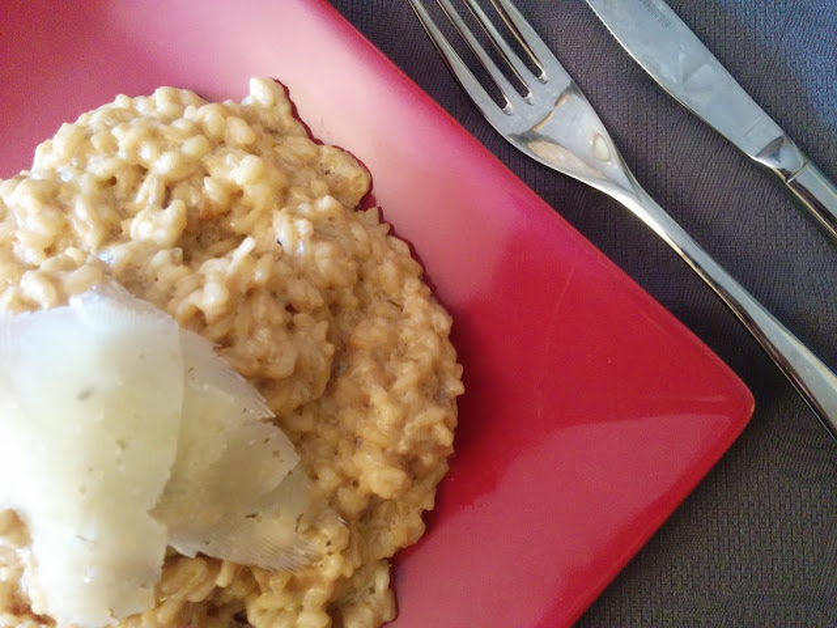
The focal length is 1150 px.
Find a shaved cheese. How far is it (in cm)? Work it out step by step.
Location: (221, 469)
Edges: (200, 338), (250, 563)
Span in the image = √((250 - 200)² + (563 - 338)²) = 230 px
Real span ≈ 6.2 cm
Distance from the camera = focal length · real span / span in the image = 1150 · 6.2 / 230 = 31.0 cm
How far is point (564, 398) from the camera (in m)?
0.355
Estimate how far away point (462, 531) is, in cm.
35.9
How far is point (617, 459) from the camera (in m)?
0.347
